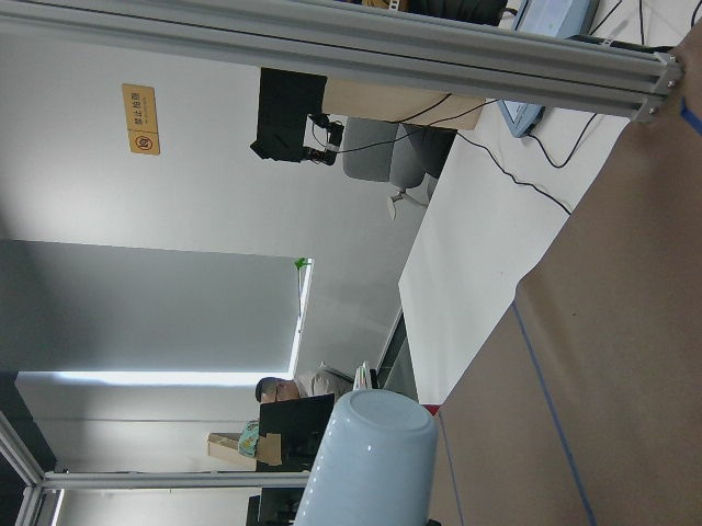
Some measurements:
Input: I'd like the distance from the camera to the surface at (565, 341). Use m.
Output: approx. 0.699 meters
Input: Need to know the nearer one: the surface at (374, 109) or the surface at (405, 318).
Output: the surface at (374, 109)
Input: Which is nearer to us in this shot, the surface at (357, 44) or the surface at (417, 306)?
Output: the surface at (357, 44)
Input: For the log: distance between the surface at (357, 44) and the surface at (405, 318)? Use m.
Output: approx. 1.361 meters
Input: Need to know if the surface at (663, 327) is further from the camera than the surface at (536, 118). Answer yes or no.
Output: no
Input: How much is the distance from the surface at (374, 109) to the surface at (565, 341)? Use m.
Output: approx. 0.763 meters
Input: The surface at (417, 306) from the surface at (663, 327), distance? Use m.
Output: approx. 1.122 meters
